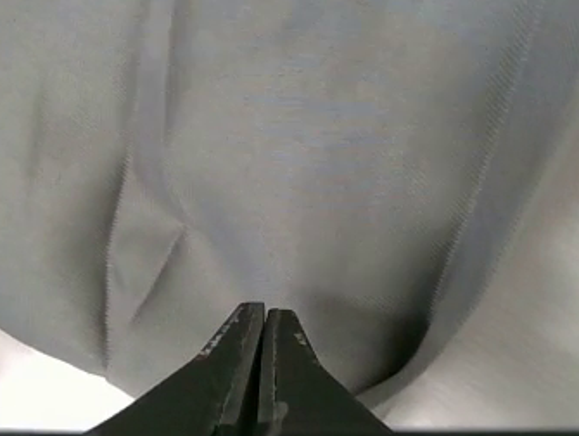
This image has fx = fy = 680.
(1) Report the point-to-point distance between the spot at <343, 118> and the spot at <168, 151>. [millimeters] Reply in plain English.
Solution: They're about 66 mm apart.
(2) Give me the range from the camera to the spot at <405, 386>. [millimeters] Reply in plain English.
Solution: 211 mm, roughly.
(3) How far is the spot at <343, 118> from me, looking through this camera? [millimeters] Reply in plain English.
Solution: The camera is 192 mm from the spot at <343, 118>.
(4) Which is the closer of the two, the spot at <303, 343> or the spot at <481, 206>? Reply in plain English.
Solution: It's the spot at <303, 343>.
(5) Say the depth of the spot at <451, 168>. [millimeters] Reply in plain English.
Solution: About 183 mm from the camera.
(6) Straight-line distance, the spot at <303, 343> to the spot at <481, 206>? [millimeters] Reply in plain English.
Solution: Estimated: 87 mm.
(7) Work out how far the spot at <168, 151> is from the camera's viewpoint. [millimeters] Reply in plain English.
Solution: 228 mm or so.
